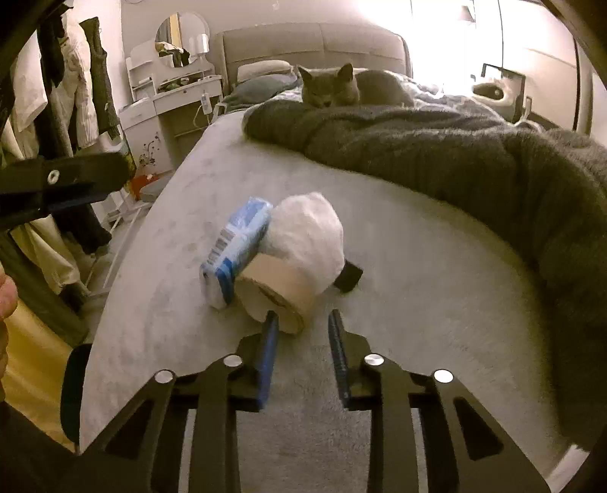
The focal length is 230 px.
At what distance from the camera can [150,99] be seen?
1035 millimetres

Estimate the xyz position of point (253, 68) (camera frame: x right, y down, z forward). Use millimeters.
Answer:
(-308, -1142, 1055)

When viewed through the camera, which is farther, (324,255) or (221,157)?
(221,157)

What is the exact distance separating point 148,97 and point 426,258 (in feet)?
6.418

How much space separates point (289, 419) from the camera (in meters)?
0.104

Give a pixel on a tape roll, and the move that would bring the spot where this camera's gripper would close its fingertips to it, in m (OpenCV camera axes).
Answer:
[273,292], offset (-0.016, -0.018, -0.016)

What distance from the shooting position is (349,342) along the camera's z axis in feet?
0.290

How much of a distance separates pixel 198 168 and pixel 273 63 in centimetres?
118.5

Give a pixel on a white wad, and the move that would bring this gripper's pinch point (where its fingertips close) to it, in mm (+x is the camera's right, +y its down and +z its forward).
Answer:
(307,231), offset (1, -50, 3)

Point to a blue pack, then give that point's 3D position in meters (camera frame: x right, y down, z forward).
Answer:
(235, 247), at (-0.041, -0.005, 0.136)

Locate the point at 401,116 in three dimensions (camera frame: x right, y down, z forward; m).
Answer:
(0.167, -0.238, 0.320)

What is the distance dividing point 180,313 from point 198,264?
53mm

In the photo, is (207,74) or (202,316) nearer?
(202,316)

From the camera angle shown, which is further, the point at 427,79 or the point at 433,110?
the point at 427,79

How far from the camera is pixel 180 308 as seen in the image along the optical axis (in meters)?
0.163

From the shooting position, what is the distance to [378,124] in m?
0.319

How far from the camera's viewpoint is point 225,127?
65.8cm

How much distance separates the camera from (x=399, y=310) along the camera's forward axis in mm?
148

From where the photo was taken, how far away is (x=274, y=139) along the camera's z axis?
0.407 metres

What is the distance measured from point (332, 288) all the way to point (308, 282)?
0.164ft
